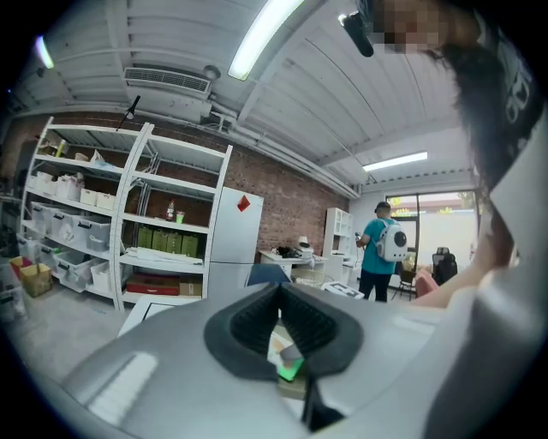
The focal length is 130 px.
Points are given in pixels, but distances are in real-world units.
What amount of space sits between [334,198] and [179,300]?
146.80 inches

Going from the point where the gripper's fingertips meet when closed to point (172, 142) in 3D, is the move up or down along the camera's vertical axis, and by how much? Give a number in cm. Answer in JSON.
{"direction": "up", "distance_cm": 83.6}

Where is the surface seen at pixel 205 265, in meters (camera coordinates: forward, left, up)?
(1.172, 0.706, -0.468)

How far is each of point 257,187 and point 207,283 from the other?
1.63 metres

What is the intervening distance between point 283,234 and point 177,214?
1.79 meters

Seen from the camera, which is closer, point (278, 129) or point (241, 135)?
point (241, 135)

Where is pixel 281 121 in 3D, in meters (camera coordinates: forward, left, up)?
(1.783, -0.086, 1.570)

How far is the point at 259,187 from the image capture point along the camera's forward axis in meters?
2.19

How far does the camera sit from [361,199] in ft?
11.41

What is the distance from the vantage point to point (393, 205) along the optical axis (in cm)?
285.2

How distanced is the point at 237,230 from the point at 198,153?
0.98 meters

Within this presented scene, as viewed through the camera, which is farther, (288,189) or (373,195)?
(373,195)

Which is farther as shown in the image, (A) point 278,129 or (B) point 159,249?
(A) point 278,129

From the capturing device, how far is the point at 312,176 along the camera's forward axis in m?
2.78

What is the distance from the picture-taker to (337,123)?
62.68 inches

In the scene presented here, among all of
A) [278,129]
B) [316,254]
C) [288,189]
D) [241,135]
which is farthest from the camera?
[316,254]

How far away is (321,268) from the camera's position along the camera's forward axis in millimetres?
2319

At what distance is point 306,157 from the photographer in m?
2.69

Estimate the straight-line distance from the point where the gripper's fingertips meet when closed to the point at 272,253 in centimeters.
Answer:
200.5

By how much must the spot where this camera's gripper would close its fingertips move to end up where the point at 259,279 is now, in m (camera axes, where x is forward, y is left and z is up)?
(0.830, 0.138, -0.418)

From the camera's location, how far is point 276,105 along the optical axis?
1479mm

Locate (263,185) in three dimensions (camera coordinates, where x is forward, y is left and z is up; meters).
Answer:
(2.239, 0.223, 0.594)

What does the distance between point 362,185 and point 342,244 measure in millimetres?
1877

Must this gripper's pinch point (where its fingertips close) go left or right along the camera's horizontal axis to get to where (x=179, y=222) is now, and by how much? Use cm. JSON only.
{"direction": "left", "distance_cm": 99.0}

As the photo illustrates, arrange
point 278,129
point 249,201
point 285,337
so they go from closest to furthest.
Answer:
point 285,337 < point 249,201 < point 278,129

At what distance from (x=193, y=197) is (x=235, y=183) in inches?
26.82

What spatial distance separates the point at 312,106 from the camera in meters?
1.41
